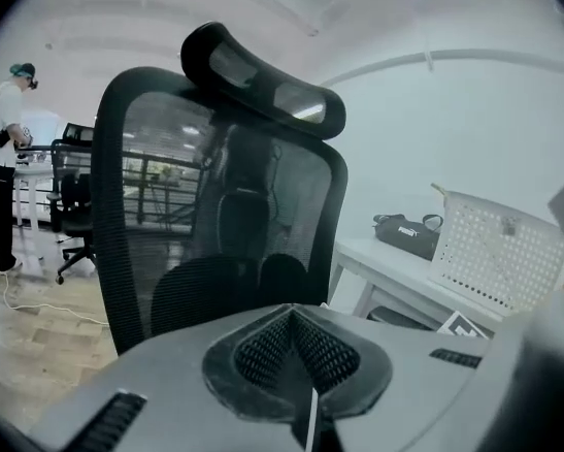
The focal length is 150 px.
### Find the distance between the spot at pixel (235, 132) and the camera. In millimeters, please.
230

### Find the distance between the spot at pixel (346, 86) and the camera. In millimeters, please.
1074

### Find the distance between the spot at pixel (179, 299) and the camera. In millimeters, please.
183

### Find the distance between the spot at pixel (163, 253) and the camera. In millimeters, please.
175

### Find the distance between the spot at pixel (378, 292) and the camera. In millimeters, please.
390

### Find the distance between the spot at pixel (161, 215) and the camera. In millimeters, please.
173

